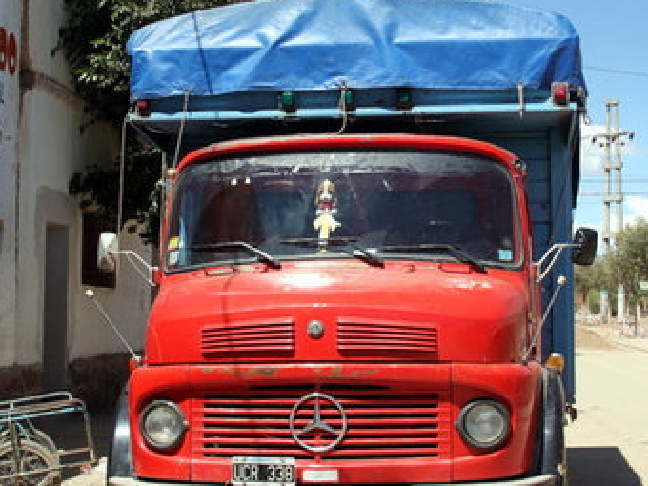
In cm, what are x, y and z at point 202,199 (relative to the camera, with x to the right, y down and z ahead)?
(-69, -25, 653)

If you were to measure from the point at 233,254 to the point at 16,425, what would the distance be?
313 centimetres

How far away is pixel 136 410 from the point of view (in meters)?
5.59

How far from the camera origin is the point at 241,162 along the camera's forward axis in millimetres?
6504

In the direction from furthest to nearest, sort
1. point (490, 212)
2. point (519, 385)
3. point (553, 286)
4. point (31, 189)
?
point (31, 189), point (553, 286), point (490, 212), point (519, 385)

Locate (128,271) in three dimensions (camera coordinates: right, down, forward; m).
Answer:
(-2.96, 0.43, 17.52)

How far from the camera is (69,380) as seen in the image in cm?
1473

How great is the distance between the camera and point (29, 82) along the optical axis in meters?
13.2

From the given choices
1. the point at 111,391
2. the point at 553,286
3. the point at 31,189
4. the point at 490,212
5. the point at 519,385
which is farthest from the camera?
the point at 111,391

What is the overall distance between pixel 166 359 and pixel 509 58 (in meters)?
3.10

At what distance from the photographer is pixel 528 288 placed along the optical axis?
623 centimetres

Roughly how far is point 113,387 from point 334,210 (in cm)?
1089

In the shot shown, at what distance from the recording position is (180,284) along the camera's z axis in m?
6.10

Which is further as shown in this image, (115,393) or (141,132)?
(115,393)

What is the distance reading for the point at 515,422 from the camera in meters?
5.31

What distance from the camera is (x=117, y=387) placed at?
16717mm

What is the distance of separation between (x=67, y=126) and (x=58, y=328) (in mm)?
2559

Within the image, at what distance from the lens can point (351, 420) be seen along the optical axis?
17.3ft

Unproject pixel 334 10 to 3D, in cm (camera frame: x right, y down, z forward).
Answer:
(7, -154, 753)

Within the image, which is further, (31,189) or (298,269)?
(31,189)

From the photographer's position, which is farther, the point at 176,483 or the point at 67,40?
the point at 67,40

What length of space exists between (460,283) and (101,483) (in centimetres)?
519

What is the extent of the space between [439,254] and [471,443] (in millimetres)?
1215
